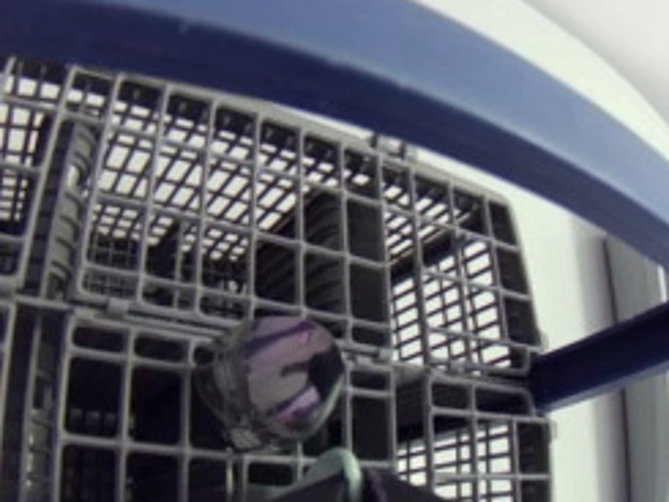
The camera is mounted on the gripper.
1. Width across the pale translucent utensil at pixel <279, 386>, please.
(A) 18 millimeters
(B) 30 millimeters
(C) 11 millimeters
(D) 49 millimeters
B
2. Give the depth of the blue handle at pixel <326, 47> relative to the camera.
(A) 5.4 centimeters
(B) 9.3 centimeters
A
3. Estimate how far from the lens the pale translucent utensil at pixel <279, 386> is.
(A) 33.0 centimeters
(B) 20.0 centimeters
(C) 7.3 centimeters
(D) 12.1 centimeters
D
